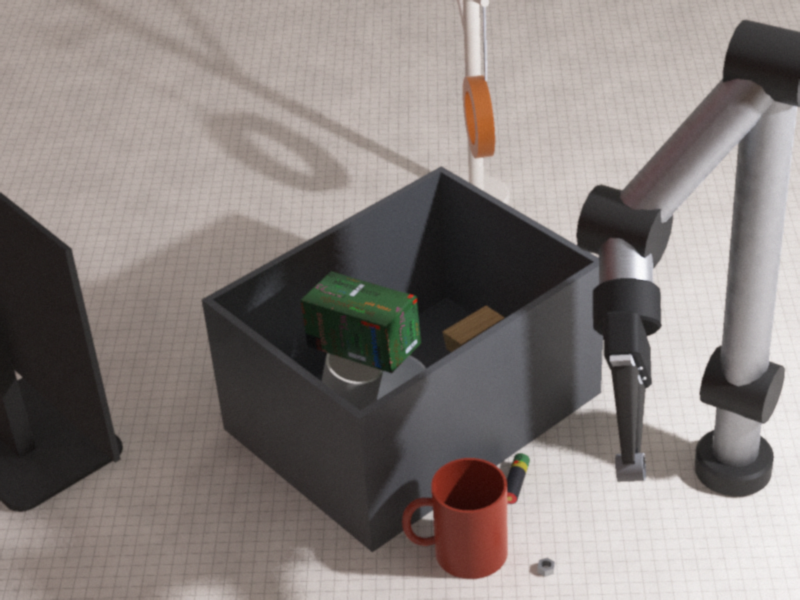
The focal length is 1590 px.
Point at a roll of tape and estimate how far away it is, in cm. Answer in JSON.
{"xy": [478, 116], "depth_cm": 217.1}
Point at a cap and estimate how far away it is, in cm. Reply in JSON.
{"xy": [631, 469], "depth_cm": 157.7}
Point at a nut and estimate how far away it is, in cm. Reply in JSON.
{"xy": [546, 570], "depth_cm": 186.1}
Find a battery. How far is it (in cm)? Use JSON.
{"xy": [516, 476], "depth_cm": 196.7}
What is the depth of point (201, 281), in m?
2.339
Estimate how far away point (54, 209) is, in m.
2.502
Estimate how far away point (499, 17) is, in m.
2.894
